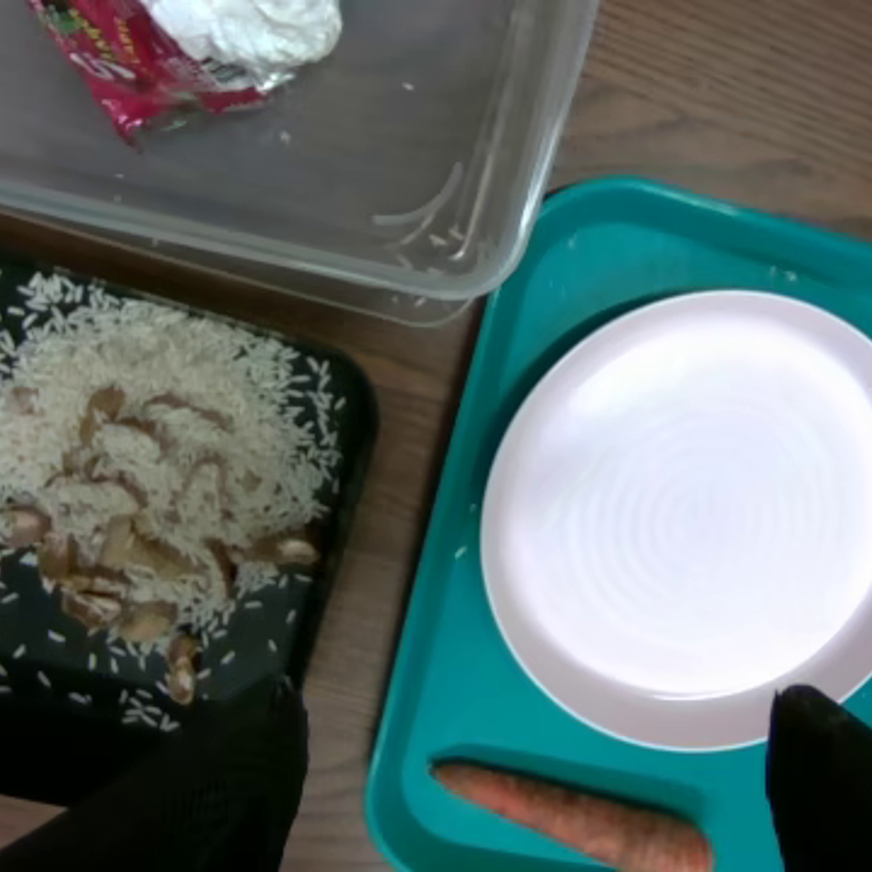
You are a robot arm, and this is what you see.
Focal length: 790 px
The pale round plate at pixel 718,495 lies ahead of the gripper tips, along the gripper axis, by 20cm.
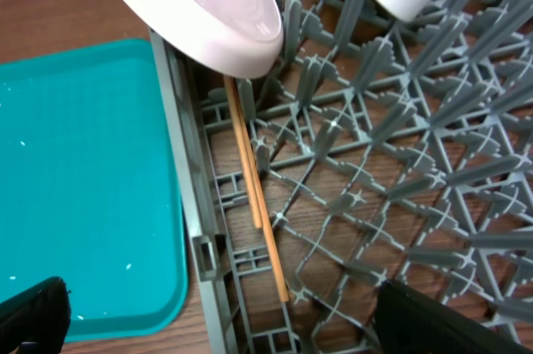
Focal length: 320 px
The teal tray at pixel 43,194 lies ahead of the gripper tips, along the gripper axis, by 23cm.
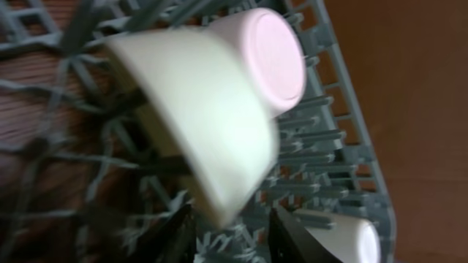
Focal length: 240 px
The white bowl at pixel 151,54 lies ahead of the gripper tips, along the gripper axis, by 5cm.
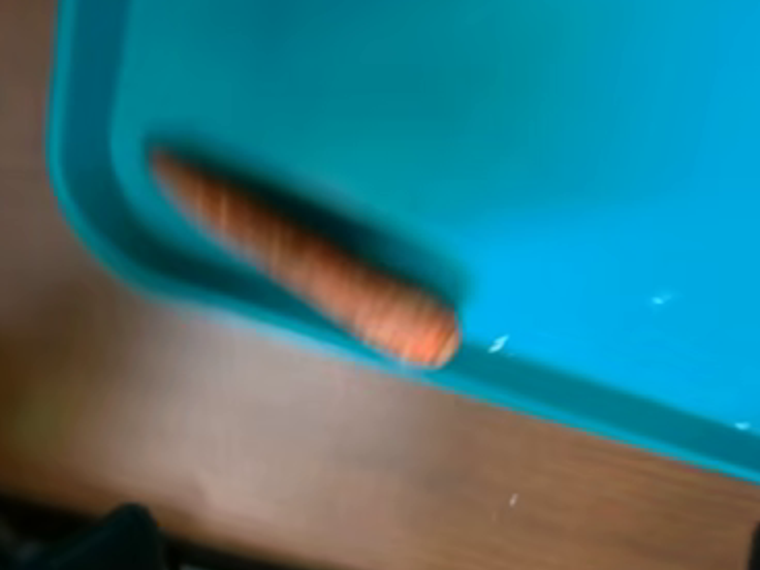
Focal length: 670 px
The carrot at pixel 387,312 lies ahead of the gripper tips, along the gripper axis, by 13cm.
